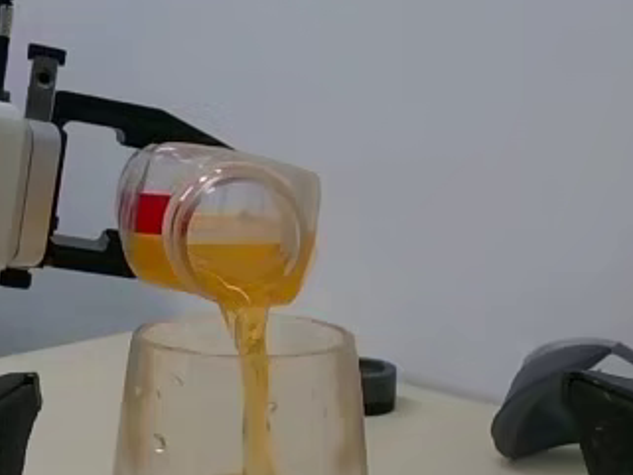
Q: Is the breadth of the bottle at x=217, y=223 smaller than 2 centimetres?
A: no
